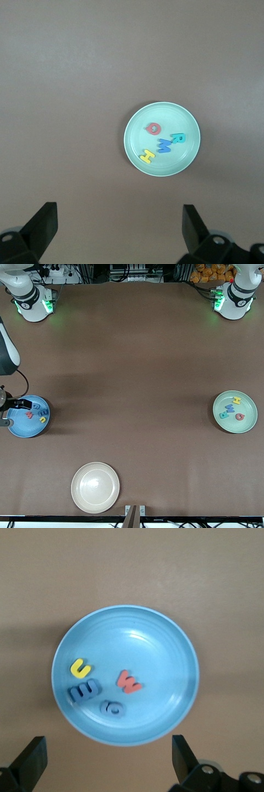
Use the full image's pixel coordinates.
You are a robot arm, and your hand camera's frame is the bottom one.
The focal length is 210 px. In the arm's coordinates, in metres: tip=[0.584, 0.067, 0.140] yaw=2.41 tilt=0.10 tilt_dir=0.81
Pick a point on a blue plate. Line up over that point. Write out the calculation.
Blue plate: pixel (166, 643)
Where the gripper would land: (115, 681)
Error right in the image ≈ 0.071 m
Error up in the image ≈ 0.054 m
Image right, in the arm's axes = (cos(yaw), sin(yaw)) = (cos(2.41), sin(2.41)) = (-0.744, 0.668)
Image up, in the arm's axes = (-sin(yaw), cos(yaw)) = (-0.668, -0.744)
Move = error right · image right + error up · image up = 0.071 · (-0.744, 0.668) + 0.054 · (-0.668, -0.744) = (-0.089, 0.007) m
New position = tip + move = (0.584, 0.067) + (-0.089, 0.007) = (0.495, 0.074) m
Distance to move = √((-0.089)² + 0.007²) = 0.089 m
Lined up already (within 0.02 m)? 0.089 ≥ 0.02, so no
